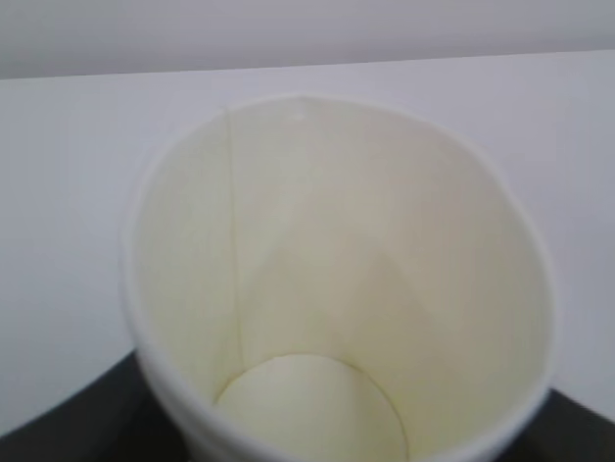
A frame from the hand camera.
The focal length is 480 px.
**Question:** Given the spot at (344, 21) and the spot at (556, 103), return the one closer to the camera.
**Answer:** spot at (556, 103)

**Question:** Judging from the image, how far is the spot at (344, 21) from the spot at (84, 236) (m)? Round it. Digits only.
**Answer:** 0.25

**Question:** In this photo, does the spot at (559, 321) lie less than 0.1 meters from the point the shot was taken from?
**Answer:** no

**Question:** By how much does the camera's distance to the spot at (513, 90) exceed its distance to the spot at (168, 113) (m)? Round it. Digits only.
**Answer:** 0.04

